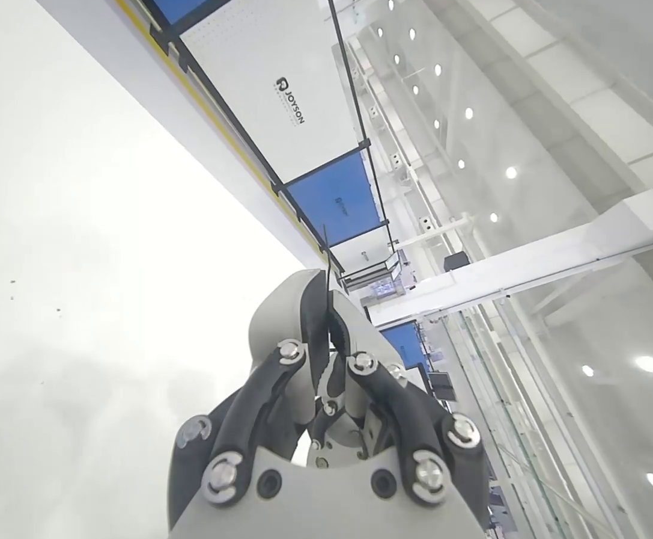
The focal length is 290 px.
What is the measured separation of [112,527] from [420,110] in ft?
21.870

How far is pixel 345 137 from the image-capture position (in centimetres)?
238.1

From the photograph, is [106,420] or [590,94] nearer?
[106,420]

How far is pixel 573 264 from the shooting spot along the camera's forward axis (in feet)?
9.659

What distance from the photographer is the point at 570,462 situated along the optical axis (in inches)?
152.31

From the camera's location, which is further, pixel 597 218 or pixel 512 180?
pixel 512 180

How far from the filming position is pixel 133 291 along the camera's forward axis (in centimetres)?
25.7

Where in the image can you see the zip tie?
(328,263)

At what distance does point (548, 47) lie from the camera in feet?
10.182

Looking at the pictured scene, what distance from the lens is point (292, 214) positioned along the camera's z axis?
301.8cm

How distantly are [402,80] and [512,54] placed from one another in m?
2.797

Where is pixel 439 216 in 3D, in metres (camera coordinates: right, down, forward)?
(2.140, -0.993, 5.244)

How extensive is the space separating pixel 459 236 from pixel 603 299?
2.201 meters

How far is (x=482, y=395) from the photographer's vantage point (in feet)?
14.633

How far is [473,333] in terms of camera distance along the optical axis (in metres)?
4.810

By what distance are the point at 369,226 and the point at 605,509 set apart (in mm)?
5184

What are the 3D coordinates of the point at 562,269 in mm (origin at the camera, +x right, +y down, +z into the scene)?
(2609, 0, 2982)

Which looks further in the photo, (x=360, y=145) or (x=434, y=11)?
(x=434, y=11)
